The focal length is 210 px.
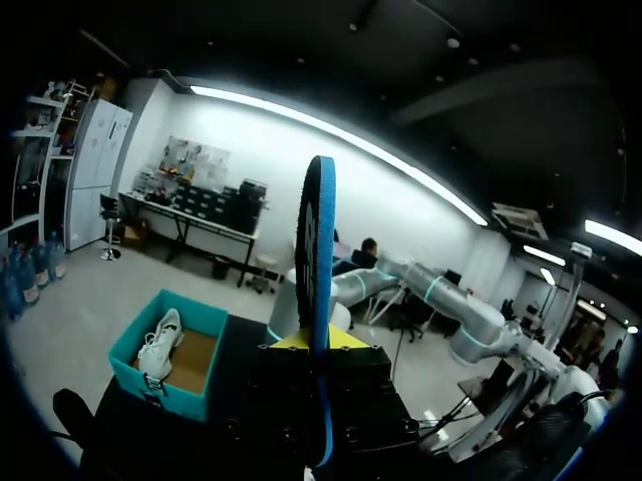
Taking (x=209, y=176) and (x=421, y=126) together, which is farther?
(x=421, y=126)

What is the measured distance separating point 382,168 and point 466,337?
3293mm

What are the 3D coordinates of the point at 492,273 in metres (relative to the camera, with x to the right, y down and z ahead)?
(3.921, 0.632, 3.684)

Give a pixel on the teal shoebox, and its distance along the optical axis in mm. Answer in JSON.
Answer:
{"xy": [166, 350], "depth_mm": 465}

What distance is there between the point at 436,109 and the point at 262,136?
2.392 metres

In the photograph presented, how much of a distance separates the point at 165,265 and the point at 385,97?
12.741 ft

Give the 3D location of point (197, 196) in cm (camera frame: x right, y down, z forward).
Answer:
(-162.6, -63.7, 237.9)

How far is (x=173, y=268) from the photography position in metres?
2.317

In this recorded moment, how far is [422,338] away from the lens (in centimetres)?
315.5

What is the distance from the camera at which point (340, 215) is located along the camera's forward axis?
328.3cm

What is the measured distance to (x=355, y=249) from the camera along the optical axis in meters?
3.466

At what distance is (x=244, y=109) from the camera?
2604 millimetres

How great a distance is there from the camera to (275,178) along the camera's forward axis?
2920mm

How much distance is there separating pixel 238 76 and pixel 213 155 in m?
1.272

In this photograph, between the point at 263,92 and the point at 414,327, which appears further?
the point at 414,327

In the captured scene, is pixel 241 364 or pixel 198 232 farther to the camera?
pixel 198 232

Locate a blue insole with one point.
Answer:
(317,252)

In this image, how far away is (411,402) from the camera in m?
1.589

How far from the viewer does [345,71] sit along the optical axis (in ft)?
6.989
